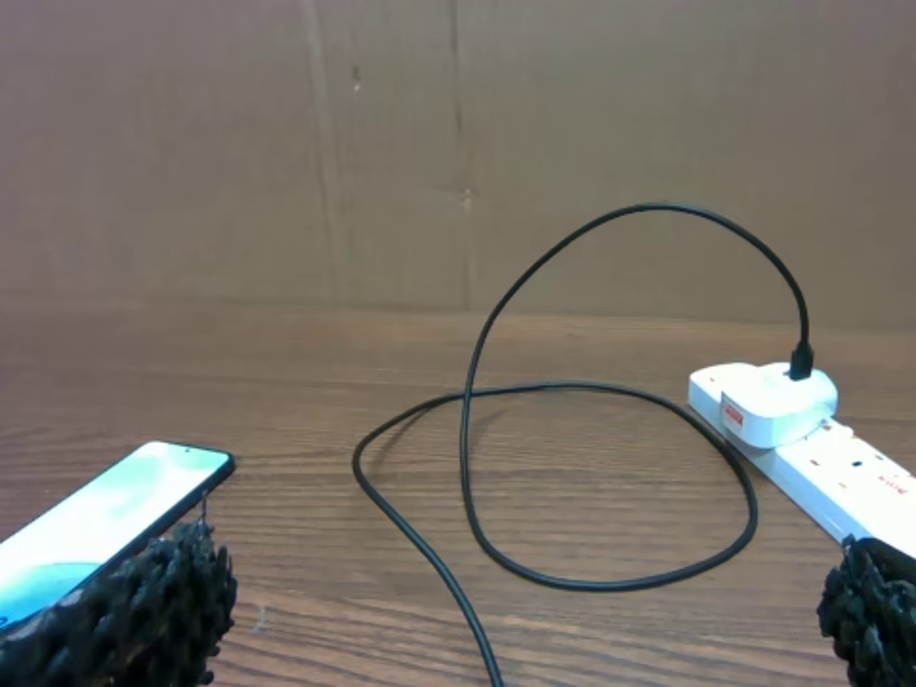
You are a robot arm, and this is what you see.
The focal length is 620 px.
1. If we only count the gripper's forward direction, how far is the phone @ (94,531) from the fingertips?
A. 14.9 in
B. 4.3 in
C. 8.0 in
C.
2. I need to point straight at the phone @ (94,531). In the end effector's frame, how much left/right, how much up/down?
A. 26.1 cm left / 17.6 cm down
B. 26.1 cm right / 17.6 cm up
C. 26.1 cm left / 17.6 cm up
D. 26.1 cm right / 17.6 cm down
A.
